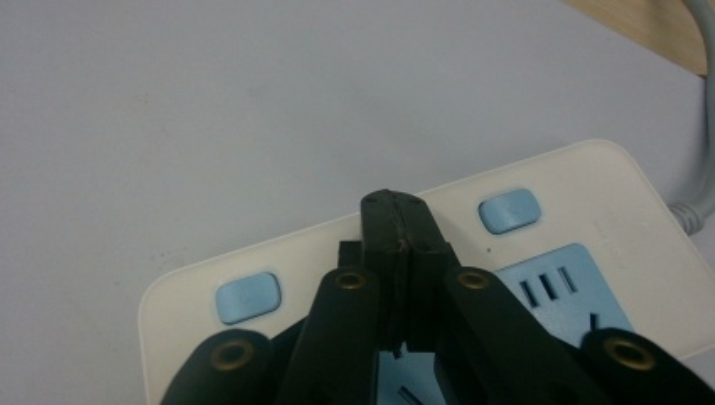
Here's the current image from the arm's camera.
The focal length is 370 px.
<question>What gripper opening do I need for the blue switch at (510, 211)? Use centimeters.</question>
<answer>Around 1.1 cm, I'd say.</answer>
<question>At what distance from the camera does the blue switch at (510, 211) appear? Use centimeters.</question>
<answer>Approximately 11.3 cm.</answer>
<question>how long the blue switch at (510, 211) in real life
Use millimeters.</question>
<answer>18 mm or so.</answer>
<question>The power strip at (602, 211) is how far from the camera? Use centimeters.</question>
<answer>I'd say 11.4 cm.</answer>
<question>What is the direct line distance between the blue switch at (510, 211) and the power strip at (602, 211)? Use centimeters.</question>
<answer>They're about 3.0 cm apart.</answer>
